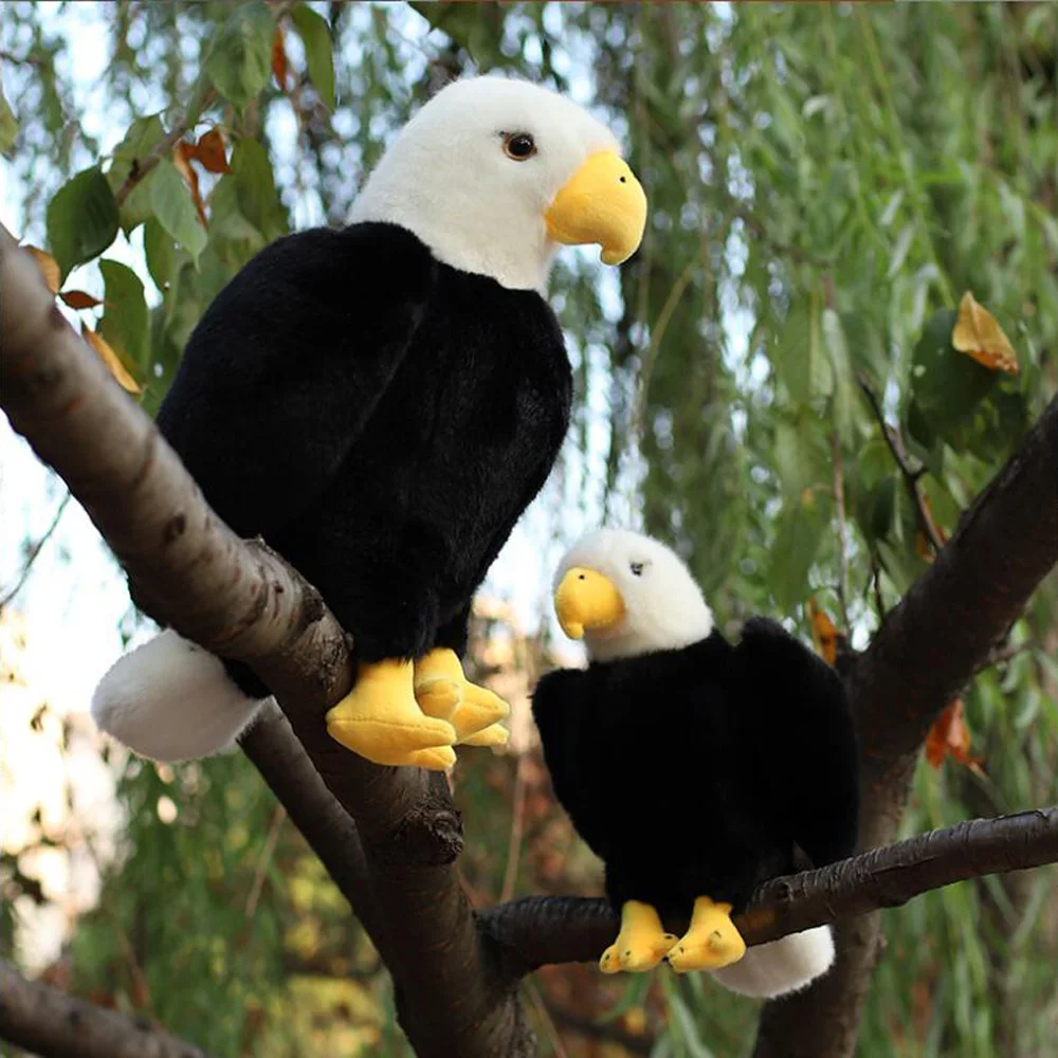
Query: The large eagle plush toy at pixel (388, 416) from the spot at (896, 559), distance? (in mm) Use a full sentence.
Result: Going straight from the large eagle plush toy at pixel (388, 416) to the spot at (896, 559) covers 582 millimeters.
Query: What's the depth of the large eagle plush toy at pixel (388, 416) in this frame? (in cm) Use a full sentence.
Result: The distance between the lens and the large eagle plush toy at pixel (388, 416) is 125.8 centimeters.
